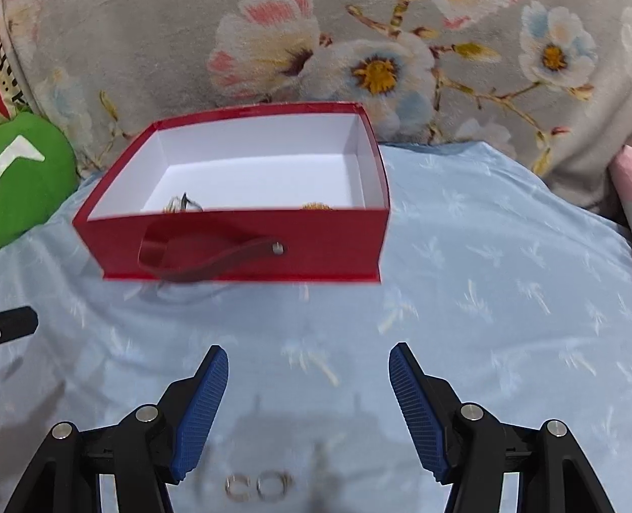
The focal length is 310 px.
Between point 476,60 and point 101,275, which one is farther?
point 476,60

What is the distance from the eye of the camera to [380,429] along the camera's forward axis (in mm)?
192

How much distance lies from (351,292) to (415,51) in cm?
36.4

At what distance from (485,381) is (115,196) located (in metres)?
0.45

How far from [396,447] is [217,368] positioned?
150 millimetres

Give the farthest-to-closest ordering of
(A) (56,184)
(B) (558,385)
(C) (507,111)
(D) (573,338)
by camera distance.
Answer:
1. (A) (56,184)
2. (C) (507,111)
3. (D) (573,338)
4. (B) (558,385)

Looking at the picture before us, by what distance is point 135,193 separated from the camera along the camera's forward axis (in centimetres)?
38.5

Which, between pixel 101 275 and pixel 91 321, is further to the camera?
pixel 101 275

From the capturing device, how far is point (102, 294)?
0.30 metres

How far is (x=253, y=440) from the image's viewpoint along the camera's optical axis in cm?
18.5

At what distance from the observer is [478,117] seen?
1.435ft

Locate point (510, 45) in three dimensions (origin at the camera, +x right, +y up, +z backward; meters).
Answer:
(0.296, 0.328, -0.326)

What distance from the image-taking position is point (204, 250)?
0.28 m

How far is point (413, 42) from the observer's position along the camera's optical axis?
0.36m

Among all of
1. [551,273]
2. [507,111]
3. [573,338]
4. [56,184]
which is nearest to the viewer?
[573,338]

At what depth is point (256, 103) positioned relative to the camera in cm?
46.3

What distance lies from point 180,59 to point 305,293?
16.46 inches

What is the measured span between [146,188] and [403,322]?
39.8cm

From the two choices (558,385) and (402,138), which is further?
(402,138)

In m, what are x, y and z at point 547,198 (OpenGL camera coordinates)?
(0.372, 0.098, -0.398)

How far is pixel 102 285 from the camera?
0.31 m

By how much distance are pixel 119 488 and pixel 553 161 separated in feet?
2.08

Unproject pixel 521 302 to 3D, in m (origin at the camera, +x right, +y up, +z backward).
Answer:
(0.223, -0.047, -0.283)
